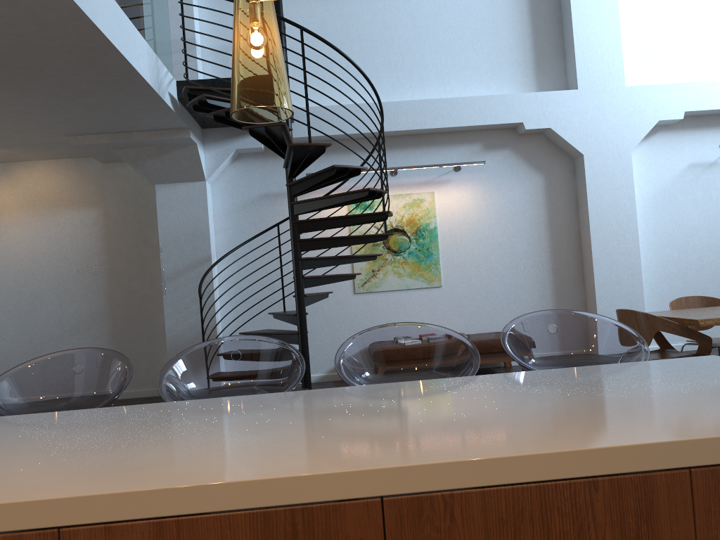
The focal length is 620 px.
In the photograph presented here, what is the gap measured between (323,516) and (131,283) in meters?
7.12

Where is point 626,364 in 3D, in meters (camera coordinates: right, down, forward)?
(0.85, 0.30, 2.00)

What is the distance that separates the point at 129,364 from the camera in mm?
2346

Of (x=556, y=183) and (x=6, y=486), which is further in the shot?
(x=556, y=183)

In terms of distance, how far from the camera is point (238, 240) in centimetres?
773

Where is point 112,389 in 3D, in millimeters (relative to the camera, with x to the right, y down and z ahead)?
(-939, 453, 2369)

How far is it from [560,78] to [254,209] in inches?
166

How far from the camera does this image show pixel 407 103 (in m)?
7.57

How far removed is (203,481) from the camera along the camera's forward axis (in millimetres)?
1102

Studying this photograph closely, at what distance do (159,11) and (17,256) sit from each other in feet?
11.9

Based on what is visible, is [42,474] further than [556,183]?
No

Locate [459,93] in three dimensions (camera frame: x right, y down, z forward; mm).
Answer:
(1261, -2242, 7904)

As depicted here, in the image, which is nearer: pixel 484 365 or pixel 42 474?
pixel 42 474

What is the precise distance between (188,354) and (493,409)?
133 centimetres

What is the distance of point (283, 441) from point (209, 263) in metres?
6.30

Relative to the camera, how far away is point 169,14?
746 centimetres

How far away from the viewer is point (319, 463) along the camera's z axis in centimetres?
116

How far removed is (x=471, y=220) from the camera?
7.87m

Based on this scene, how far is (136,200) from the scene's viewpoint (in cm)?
769

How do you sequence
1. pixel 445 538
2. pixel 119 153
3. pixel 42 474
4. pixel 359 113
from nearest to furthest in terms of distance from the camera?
1. pixel 445 538
2. pixel 42 474
3. pixel 119 153
4. pixel 359 113

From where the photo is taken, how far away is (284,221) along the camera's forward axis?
7.24 m

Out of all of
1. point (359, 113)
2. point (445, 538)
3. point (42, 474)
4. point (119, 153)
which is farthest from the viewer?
point (359, 113)

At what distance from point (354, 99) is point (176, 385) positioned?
615cm
